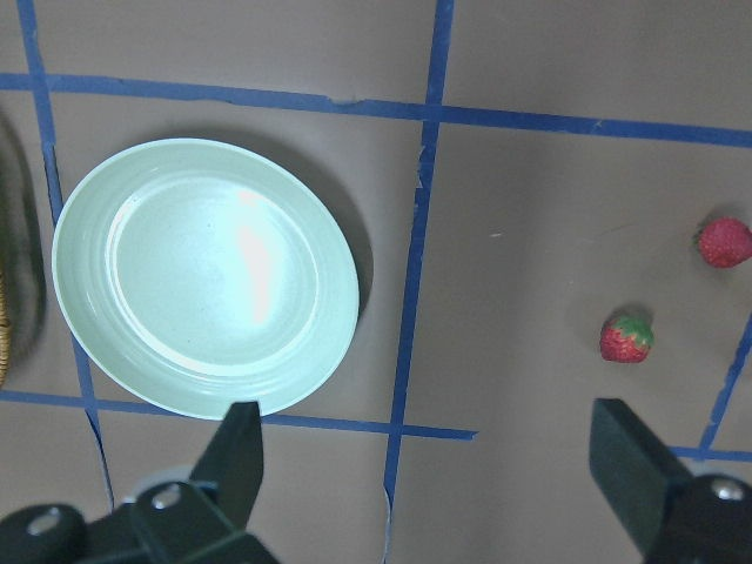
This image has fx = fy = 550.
how far forward must the claw go to be level with the plate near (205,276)
Tell me briefly.
Answer:
211 millimeters or so.
Estimate the left/right move needed to align the gripper with the plate. Tell me briefly.
Answer:
Should be 137 millimeters left.
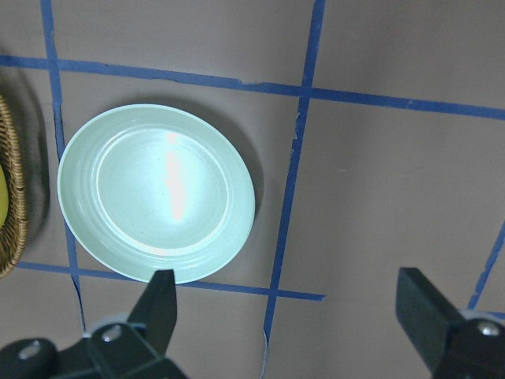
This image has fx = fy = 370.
how far forward must the claw go to be level with the plate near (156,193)
Tell me briefly.
Answer:
226 millimeters or so.
Estimate the left/right move needed to align the gripper with the plate. Tell me briefly.
Answer:
Should be 123 millimeters left.
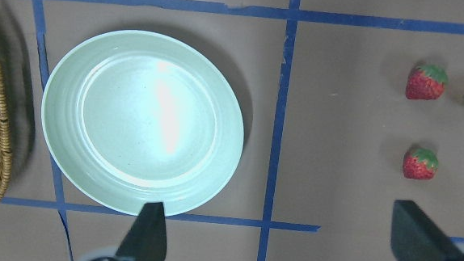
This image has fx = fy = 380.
how far forward must the claw go to be level with the plate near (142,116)
Tell me briefly.
Answer:
225 millimeters or so.
Estimate the left/right move needed to align the gripper with the plate. Tell me briefly.
Answer:
Should be 126 millimeters left.
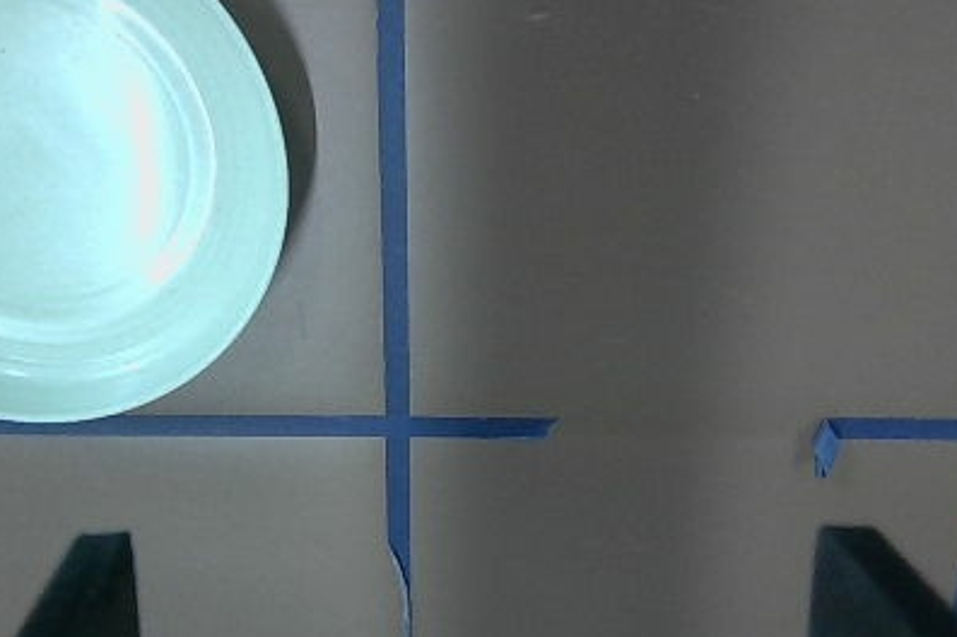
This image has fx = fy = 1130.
how far forward must the claw go to be level with the plate near (10,153)
Tell me briefly.
Answer:
258 millimeters or so.
Estimate the left/right move needed to align the gripper with the plate near (10,153). Tell me briefly.
Answer:
Should be 155 millimeters left.
